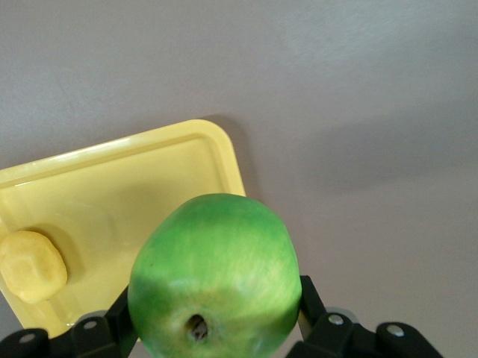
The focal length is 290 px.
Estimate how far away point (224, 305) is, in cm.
10.7
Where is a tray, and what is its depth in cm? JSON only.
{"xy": [97, 199], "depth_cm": 35.3}
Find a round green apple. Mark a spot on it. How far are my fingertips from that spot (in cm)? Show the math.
Where the fingertips would meet: pixel (221, 285), depth: about 16.4 cm
Round green apple: pixel (214, 291), depth: about 10.6 cm
Ahead = object depth - fingertip depth = 10.6 - 16.4 = -5.8 cm
Right of the fingertips: about 0.1 cm
Down from the fingertips: about -1.9 cm
Straight-line distance = sqrt(ahead^2 + right^2 + down^2) = sqrt((-5.8)^2 + 0.1^2 + (-1.9)^2) = 6.1 cm
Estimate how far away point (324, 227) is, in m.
0.363
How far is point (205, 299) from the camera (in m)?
0.106
